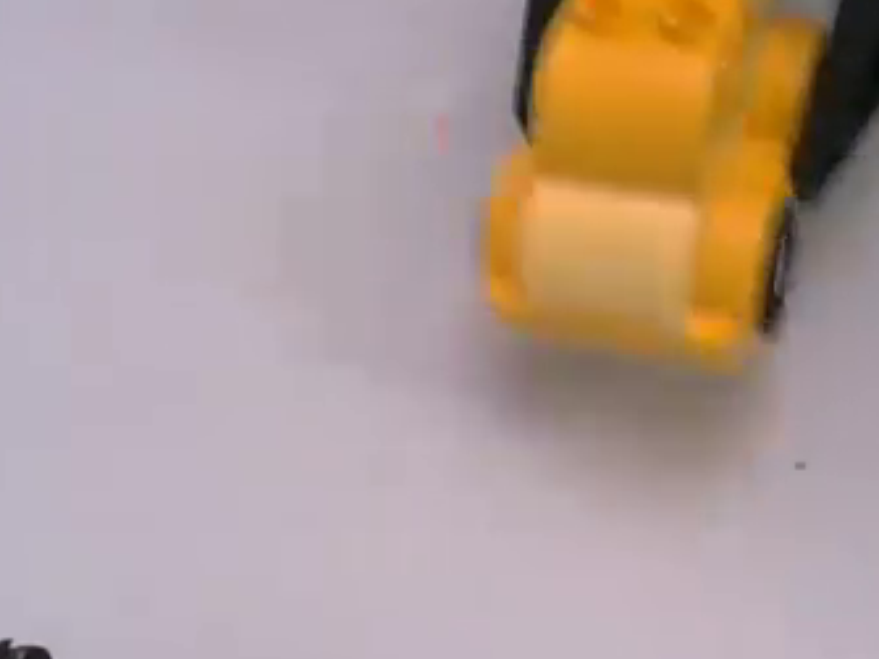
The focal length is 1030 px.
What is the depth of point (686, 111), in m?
0.178
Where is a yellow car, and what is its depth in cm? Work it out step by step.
Location: (641, 216)
Opposite edges: (532, 117), (788, 159)
Size in pixels = √((788 − 532)² + (159 − 117)²) = 259 px
Physical size ≈ 4.9 cm
Distance from the camera = focal length × physical size ÷ size in pixels = 1030 × 4.9 ÷ 259 = 19.5 cm
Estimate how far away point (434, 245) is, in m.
0.269
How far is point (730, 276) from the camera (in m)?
0.182
